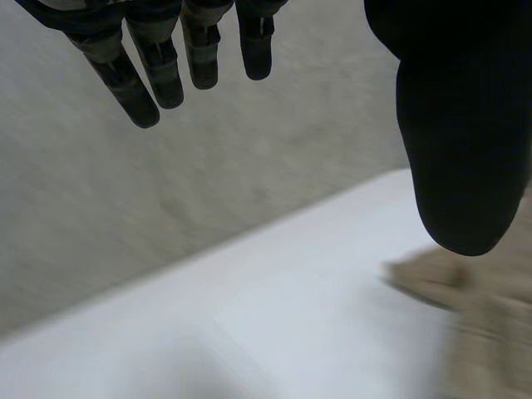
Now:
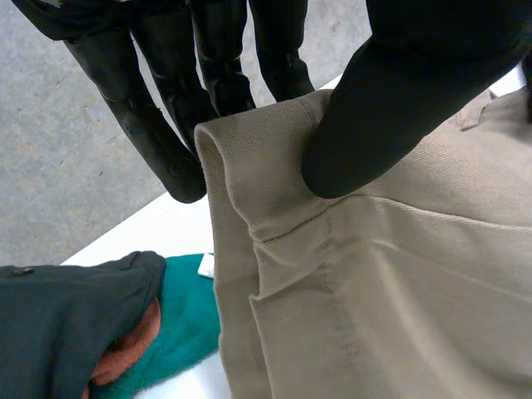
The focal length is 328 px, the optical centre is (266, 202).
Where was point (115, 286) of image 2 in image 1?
out of view
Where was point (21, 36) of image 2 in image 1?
out of view
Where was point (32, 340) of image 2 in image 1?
out of view
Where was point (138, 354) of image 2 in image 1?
out of view
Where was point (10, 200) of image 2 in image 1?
out of view
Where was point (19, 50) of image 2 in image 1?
out of view
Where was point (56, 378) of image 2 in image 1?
out of view
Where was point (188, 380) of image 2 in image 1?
out of view
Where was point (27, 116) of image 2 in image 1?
out of view
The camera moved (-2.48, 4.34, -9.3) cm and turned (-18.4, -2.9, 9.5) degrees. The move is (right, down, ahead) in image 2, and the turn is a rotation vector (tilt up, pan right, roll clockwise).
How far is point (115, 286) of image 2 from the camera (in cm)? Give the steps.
Match in image 1: out of view, so can't triangulate
Depth by eye: about 29.5 cm
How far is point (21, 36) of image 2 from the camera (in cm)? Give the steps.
Match in image 1: out of view, so can't triangulate
Depth by eye: about 49.1 cm
